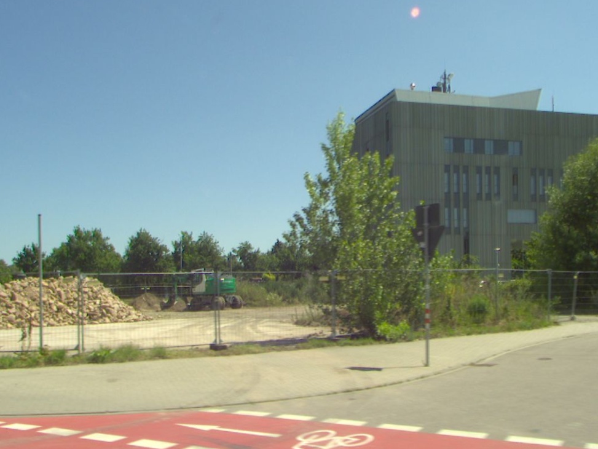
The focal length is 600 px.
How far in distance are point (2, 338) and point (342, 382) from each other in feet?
50.6

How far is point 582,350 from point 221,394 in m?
10.3

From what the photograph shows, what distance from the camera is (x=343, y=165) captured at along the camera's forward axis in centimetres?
1868

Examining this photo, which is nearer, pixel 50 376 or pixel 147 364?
pixel 50 376

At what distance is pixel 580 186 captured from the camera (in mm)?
32924

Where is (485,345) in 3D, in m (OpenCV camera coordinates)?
(5.17, 3.24, 16.76)

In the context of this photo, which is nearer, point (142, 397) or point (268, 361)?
point (142, 397)

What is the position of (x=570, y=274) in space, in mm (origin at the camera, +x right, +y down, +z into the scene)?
(11062, 1978, 25149)

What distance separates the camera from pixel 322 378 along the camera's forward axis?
1101 cm

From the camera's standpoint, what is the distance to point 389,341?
17.3 metres

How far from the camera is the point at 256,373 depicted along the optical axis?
11692 millimetres

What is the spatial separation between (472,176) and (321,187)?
64.6 meters

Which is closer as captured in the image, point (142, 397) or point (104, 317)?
point (142, 397)

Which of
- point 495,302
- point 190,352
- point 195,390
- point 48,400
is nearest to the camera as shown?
point 48,400

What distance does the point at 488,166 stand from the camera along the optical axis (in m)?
80.1

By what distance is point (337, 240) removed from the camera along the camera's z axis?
18.8m

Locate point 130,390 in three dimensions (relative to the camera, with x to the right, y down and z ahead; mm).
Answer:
(-2824, 2677, 9785)

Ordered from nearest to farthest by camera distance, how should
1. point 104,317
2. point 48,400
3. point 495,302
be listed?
point 48,400, point 495,302, point 104,317

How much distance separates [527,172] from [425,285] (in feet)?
221

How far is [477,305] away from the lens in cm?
2091

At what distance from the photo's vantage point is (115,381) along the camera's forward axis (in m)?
10.8

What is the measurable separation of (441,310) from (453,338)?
149 inches

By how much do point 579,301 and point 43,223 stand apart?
26235 millimetres
